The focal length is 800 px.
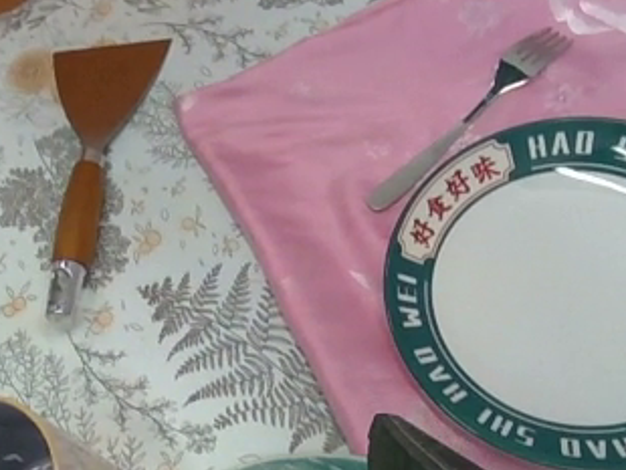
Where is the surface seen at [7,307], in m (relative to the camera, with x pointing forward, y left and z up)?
(0.486, 0.195, -0.045)

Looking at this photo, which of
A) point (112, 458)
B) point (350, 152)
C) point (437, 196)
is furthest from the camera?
point (350, 152)

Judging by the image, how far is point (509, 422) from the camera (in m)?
0.41

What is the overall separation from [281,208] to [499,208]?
0.12 meters

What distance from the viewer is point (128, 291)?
1.583 ft

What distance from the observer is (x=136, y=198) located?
0.51 meters

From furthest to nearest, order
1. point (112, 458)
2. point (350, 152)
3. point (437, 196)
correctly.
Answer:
point (350, 152)
point (437, 196)
point (112, 458)

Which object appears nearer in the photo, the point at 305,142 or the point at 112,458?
the point at 112,458

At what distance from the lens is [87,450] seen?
387mm

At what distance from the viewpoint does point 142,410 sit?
44.5 cm

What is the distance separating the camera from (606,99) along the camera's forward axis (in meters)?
0.51

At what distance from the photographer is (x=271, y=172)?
503 millimetres

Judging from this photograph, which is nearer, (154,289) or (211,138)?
(154,289)

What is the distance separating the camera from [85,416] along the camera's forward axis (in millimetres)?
446

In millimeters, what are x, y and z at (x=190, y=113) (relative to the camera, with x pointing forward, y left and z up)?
(525, 80, 79)

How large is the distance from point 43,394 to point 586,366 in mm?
302

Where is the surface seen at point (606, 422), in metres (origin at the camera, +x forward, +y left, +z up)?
(0.410, -0.144, -0.094)

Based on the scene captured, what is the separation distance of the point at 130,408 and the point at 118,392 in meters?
0.01

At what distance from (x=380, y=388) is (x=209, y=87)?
23.0 cm

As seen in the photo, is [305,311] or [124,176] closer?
[305,311]

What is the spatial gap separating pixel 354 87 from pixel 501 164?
4.15 inches

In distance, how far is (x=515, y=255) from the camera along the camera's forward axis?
0.46 m

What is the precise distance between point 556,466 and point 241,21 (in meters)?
0.36
